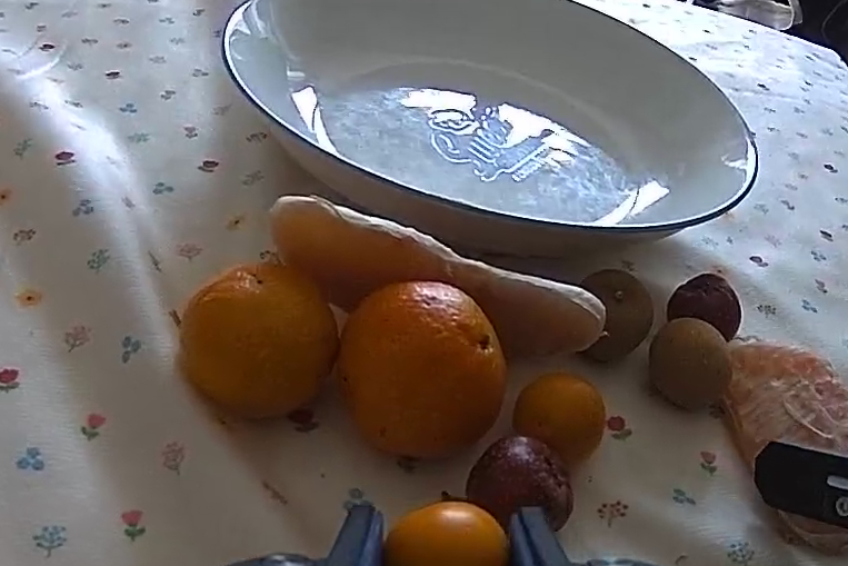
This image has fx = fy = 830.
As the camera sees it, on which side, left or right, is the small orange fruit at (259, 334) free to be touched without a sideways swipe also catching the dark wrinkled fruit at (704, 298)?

Left.

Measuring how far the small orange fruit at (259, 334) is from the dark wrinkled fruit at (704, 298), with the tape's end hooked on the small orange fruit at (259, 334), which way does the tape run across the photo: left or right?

Right.

